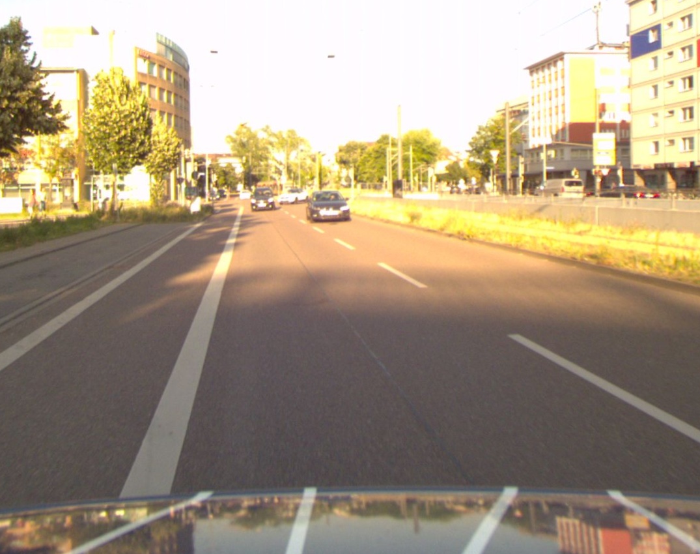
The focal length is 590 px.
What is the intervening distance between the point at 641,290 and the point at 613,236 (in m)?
8.21

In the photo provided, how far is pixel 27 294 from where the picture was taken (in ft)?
32.2

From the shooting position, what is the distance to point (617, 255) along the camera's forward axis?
38.9ft

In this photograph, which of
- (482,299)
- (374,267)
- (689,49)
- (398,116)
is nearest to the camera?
(482,299)

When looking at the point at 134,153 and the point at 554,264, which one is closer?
the point at 554,264

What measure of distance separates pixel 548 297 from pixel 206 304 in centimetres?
493

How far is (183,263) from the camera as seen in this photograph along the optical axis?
13909mm

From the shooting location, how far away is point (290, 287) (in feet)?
33.1

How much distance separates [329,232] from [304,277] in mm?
10333

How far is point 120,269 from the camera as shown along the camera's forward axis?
1307cm

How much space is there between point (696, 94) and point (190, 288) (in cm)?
5761

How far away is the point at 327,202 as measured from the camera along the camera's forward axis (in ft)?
89.1

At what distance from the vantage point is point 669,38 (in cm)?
5641

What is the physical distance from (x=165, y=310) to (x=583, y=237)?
1225 cm

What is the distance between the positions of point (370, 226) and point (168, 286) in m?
13.9

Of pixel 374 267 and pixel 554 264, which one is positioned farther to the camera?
pixel 374 267

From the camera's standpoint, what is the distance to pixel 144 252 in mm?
16649

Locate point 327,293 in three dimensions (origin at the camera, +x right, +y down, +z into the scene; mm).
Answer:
(-401, 212, 9421)

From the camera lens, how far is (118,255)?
51.0ft

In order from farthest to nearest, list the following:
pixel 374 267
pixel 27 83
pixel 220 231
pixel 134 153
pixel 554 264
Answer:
pixel 134 153 → pixel 220 231 → pixel 27 83 → pixel 374 267 → pixel 554 264

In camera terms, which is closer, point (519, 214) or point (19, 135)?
point (19, 135)

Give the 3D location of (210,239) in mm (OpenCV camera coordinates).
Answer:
(-4876, -1339, 19985)

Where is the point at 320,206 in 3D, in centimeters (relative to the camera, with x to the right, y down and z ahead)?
(-151, -336, 2706)
